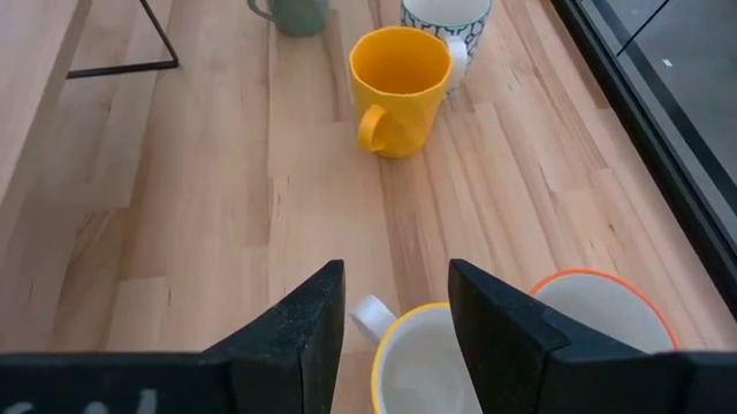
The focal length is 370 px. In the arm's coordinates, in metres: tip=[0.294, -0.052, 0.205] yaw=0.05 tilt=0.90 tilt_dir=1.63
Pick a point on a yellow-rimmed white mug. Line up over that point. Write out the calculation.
Yellow-rimmed white mug: at (420, 362)
Where the gripper would land: (391, 346)
Error right in the image ~ 0.020 m
Error up in the image ~ -0.002 m
Image right, in the arm's axes = (cos(yaw), sin(yaw)) = (cos(0.05), sin(0.05)) = (0.999, 0.050)
Image up, in the arm's axes = (-sin(yaw), cos(yaw)) = (-0.050, 0.999)
Move = error right * image right + error up * image up = 0.020 * (0.999, 0.050) + (-0.002) * (-0.050, 0.999) = (0.020, -0.001) m
New position = tip + move = (0.294, -0.052) + (0.020, -0.001) = (0.314, -0.053) m
Length of the move = sqrt(0.020**2 + (-0.001)**2) = 0.02002 m
Lined up to begin with (within 0.02 m)? 0.02002 >= 0.02, so no
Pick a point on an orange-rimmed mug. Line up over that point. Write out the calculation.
Orange-rimmed mug: at (599, 311)
Where the gripper would land: (391, 346)
Error right in the image ~ 0.129 m
Error up in the image ~ 0.023 m
Image right, in the arm's axes = (cos(yaw), sin(yaw)) = (cos(0.05), sin(0.05)) = (0.999, 0.050)
Image up, in the arm's axes = (-sin(yaw), cos(yaw)) = (-0.050, 0.999)
Move = error right * image right + error up * image up = 0.129 * (0.999, 0.050) + 0.023 * (-0.050, 0.999) = (0.128, 0.029) m
New position = tip + move = (0.294, -0.052) + (0.128, 0.029) = (0.422, -0.023) m
Length of the move = sqrt(0.128**2 + 0.029**2) = 0.131 m
Lined up to begin with (within 0.02 m)? 0.131 >= 0.02, so no
